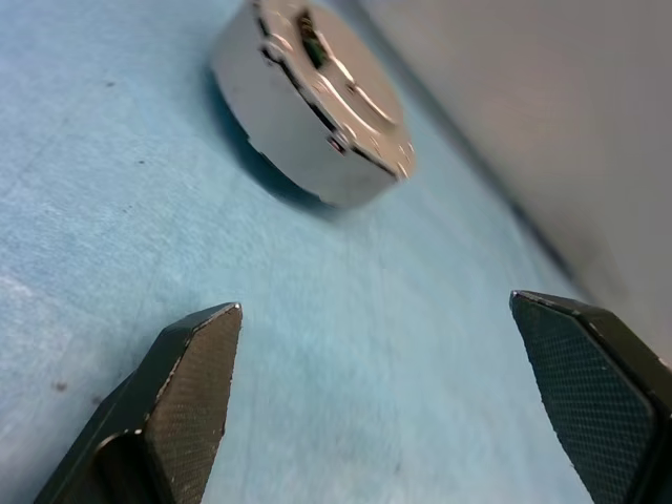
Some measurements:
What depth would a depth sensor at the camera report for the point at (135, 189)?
About 11.1 centimetres
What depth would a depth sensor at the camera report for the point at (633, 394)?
About 6.2 centimetres
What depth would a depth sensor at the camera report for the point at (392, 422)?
About 14.7 centimetres
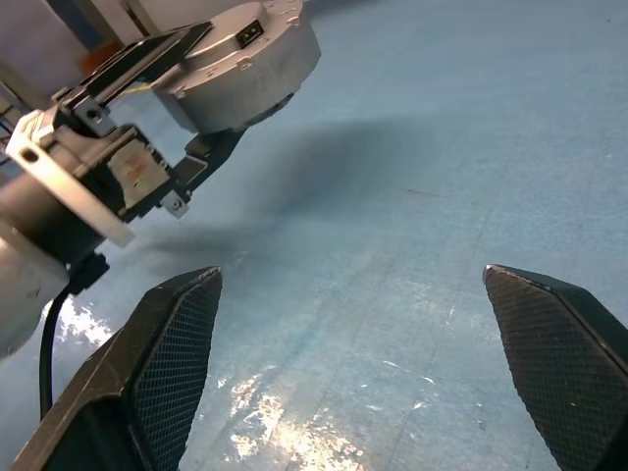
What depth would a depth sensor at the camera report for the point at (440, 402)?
About 13.4 centimetres
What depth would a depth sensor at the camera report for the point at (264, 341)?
About 18.2 centimetres
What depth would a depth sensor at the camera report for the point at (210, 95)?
About 16.8 centimetres
